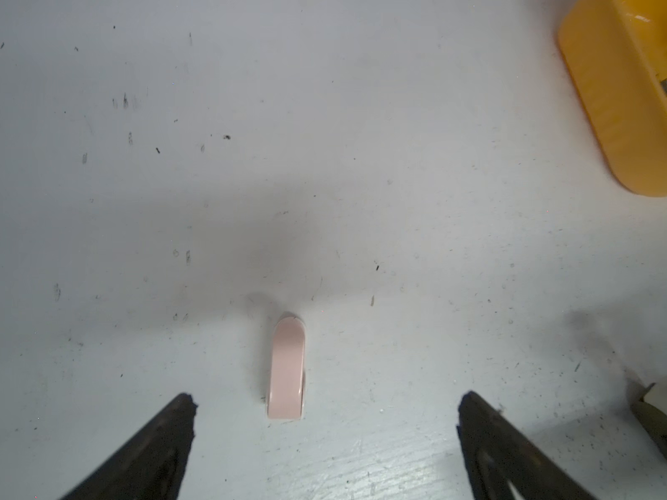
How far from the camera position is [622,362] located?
0.262 meters

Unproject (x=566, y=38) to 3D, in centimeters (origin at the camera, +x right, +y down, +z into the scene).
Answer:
(25.9, -22.1, 31.9)

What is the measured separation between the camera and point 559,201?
29.1cm

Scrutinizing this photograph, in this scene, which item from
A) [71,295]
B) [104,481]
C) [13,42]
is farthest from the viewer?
[13,42]

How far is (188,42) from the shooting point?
0.907ft

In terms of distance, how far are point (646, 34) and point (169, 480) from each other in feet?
1.947

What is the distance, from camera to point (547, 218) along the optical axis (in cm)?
28.5

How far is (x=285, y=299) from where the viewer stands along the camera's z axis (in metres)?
0.235

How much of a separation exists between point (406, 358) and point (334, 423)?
74 millimetres

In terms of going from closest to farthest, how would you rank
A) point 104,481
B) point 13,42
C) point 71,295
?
point 104,481 < point 71,295 < point 13,42

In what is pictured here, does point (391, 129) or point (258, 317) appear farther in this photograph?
point (391, 129)

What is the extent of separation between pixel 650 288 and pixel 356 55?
1.190ft

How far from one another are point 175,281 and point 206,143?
0.394 feet

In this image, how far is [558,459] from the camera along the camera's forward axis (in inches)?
9.31

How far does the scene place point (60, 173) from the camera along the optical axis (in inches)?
9.15

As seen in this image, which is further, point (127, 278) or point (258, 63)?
point (258, 63)

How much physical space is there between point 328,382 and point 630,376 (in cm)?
26.9

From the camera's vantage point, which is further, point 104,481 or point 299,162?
point 299,162

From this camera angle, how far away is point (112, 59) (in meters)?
0.261

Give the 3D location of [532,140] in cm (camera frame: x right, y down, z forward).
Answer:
(20.9, -10.8, 30.4)

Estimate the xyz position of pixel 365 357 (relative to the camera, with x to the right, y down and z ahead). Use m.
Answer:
(0.026, 0.082, 0.234)

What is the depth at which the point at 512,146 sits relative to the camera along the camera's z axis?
0.299 m

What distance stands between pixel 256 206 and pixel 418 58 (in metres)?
0.235
